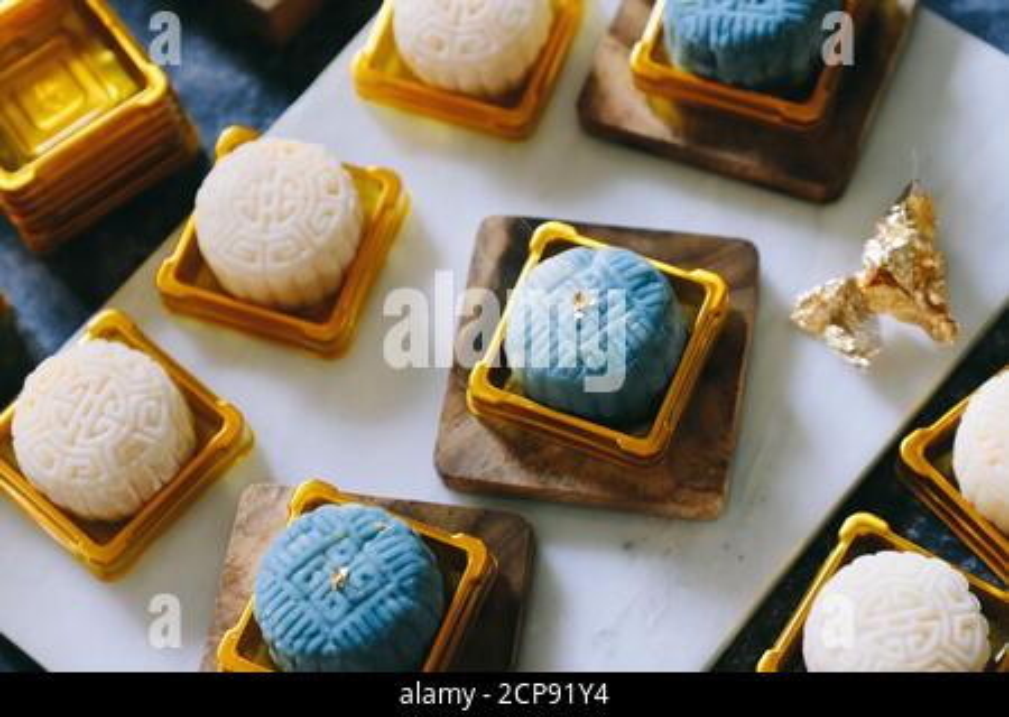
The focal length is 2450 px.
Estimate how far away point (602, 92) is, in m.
0.731
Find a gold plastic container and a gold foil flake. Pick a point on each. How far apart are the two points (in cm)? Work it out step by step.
Gold plastic container: at (454, 567), depth ≈ 66.9 cm
Gold foil flake: at (884, 285), depth ≈ 68.5 cm
Gap in the image plane ≈ 14.3 cm
Depth gap = 68.5 - 66.9 = 1.6 cm
Straight-line distance = √(gap in the image plane² + depth gap²) = √(14.3² + 1.6²) = 14.4 cm
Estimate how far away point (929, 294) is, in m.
0.686
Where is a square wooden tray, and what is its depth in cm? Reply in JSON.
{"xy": [483, 525], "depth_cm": 68.1}
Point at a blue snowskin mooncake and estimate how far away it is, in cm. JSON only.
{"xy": [348, 594], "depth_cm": 64.3}
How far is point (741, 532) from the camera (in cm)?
68.4
